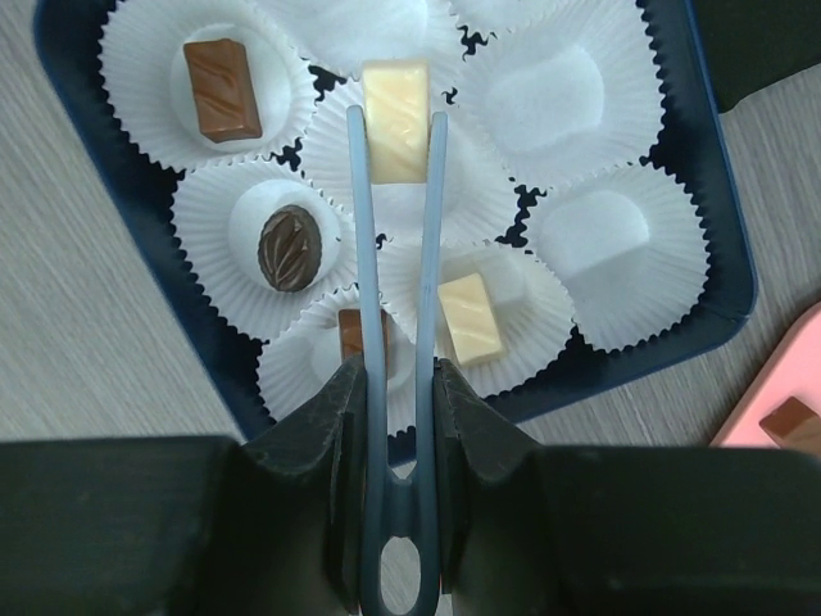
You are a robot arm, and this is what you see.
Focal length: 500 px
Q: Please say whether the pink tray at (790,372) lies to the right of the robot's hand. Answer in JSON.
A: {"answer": true}
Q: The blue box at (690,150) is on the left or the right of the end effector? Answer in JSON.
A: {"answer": "right"}
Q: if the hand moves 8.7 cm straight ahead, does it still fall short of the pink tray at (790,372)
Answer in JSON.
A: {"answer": false}
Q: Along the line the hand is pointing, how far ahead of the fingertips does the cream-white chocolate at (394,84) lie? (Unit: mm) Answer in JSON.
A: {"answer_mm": 57}
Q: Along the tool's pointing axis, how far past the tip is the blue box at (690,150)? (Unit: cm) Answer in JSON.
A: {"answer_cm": 7.0}
